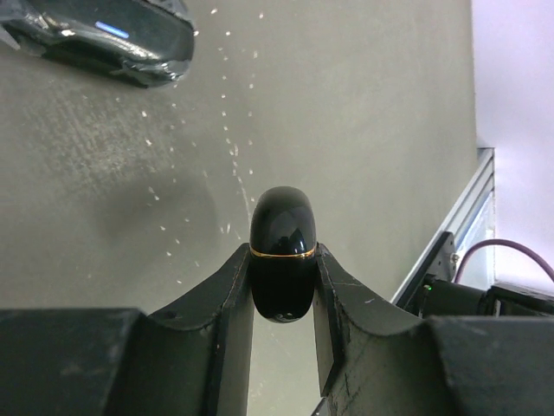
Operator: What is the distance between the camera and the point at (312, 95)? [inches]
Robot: It's about 8.5 in away.
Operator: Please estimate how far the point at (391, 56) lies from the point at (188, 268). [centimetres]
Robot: About 24.1 cm.
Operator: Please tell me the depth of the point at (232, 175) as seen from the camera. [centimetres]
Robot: Around 17.9 cm.
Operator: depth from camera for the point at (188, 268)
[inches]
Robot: I'd estimate 6.5 in.
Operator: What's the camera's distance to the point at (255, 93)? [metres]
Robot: Looks like 0.183 m.
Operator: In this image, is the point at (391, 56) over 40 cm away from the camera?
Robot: nope
